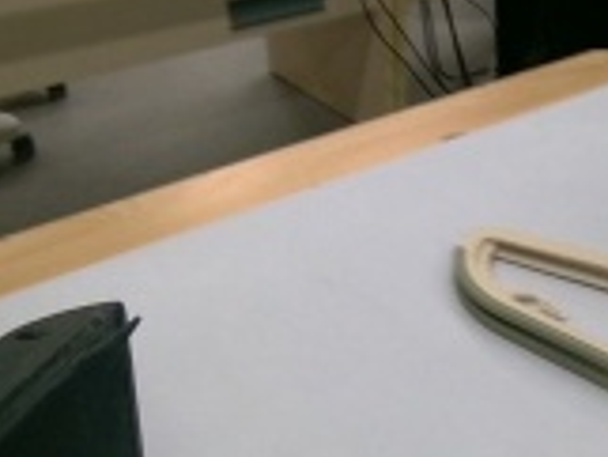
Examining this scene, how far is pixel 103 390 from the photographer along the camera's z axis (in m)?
0.089

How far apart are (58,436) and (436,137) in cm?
57.2

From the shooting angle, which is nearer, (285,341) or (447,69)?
(285,341)

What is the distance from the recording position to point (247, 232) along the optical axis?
1.637 feet

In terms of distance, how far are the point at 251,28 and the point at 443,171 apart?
1177 millimetres

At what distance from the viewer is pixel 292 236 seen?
492 mm

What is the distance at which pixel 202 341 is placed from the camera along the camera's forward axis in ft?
1.364

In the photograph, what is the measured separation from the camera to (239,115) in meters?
2.088

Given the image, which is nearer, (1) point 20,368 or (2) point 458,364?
(1) point 20,368

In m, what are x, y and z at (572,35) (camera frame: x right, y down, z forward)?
(0.520, -0.374, 1.551)

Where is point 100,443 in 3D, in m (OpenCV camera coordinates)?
(-0.021, 0.022, 0.087)

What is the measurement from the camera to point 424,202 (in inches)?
20.25

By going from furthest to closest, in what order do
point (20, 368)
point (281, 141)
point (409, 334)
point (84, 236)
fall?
point (281, 141) → point (84, 236) → point (409, 334) → point (20, 368)

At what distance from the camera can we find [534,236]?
455 mm

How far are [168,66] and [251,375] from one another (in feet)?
6.885

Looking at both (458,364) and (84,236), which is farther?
(84,236)

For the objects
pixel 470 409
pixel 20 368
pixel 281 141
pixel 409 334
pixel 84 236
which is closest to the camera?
pixel 20 368

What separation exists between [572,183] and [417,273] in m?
0.145

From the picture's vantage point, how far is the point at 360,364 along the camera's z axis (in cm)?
39.2

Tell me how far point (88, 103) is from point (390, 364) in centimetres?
193.3

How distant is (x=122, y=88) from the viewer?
89.75 inches

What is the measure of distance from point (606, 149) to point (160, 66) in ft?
6.487

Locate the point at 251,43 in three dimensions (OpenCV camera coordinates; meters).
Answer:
(-0.141, -0.539, 2.494)
